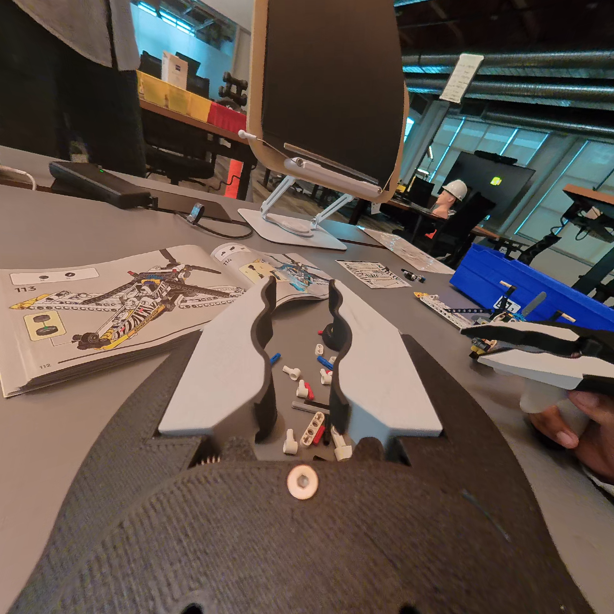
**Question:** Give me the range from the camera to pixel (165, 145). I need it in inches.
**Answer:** 69.5 in.

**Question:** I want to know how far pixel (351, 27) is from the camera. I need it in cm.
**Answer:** 42.7 cm.

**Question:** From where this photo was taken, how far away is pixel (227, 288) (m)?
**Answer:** 0.262 m.

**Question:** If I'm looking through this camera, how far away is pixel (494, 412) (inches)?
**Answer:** 11.3 in.

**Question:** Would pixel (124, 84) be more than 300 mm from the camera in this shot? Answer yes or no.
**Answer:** Yes.

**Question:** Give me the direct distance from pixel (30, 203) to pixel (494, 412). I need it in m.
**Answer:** 0.591 m.

